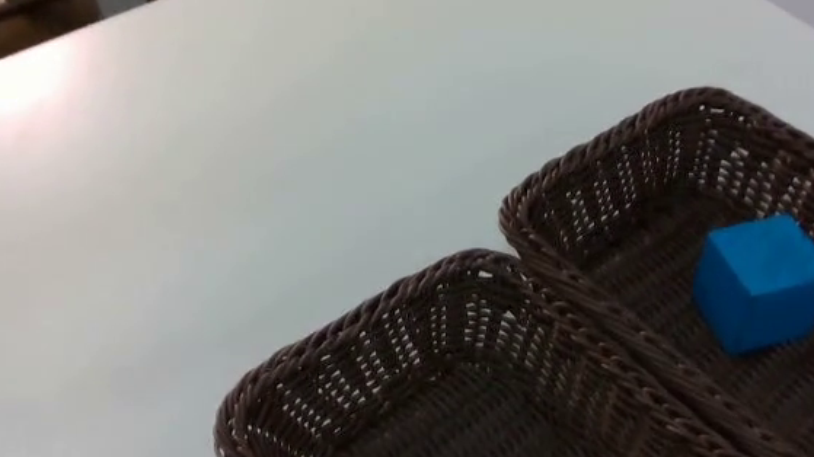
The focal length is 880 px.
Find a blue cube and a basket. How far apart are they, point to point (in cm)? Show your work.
Blue cube: pixel (762, 290), depth ≈ 46.1 cm
Basket: pixel (613, 219), depth ≈ 55.6 cm
Offset across the image ≈ 7.6 cm
Depth offset = 55.6 − 46.1 = 9.5 cm
Total distance = √(offset across the image² + depth offset²) = √(7.6² + 9.5²) = 12.2 cm
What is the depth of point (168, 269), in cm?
57.6
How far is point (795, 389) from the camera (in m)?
0.49
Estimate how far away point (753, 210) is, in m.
0.56
